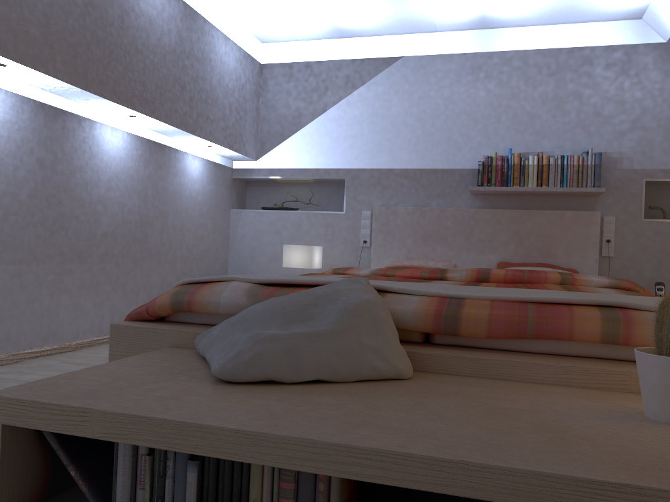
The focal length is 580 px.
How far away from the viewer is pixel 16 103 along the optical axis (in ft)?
9.19

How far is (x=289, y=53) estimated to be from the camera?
4.90 metres

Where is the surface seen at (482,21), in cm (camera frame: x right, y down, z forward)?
(110, -170, 431)

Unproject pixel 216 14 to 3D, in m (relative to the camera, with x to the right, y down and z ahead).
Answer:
(-0.86, -1.71, 4.18)

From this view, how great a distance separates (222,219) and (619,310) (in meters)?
3.75

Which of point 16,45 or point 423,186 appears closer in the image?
point 16,45

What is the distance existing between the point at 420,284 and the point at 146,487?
1204mm

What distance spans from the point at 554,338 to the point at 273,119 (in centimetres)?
383

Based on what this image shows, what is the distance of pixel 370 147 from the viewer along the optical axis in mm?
4683

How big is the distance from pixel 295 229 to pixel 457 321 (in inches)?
132

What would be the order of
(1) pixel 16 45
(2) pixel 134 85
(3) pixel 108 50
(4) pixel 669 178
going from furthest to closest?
1. (4) pixel 669 178
2. (2) pixel 134 85
3. (3) pixel 108 50
4. (1) pixel 16 45

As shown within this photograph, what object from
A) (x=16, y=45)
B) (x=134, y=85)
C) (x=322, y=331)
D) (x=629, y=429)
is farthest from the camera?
(x=134, y=85)

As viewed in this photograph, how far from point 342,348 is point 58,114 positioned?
8.03 feet

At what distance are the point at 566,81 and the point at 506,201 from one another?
976mm

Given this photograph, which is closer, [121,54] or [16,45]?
[16,45]

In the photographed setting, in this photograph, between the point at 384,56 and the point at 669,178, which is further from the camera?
the point at 384,56

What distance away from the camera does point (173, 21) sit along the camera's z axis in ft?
12.0

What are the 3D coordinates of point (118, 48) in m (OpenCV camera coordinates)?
(-1.18, -1.10, 3.16)

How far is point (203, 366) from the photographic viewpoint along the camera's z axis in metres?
1.47

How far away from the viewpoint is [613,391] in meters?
1.39

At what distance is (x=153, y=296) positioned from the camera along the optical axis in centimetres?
397

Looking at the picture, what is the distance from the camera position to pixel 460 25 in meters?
4.40

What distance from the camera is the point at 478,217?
171 inches
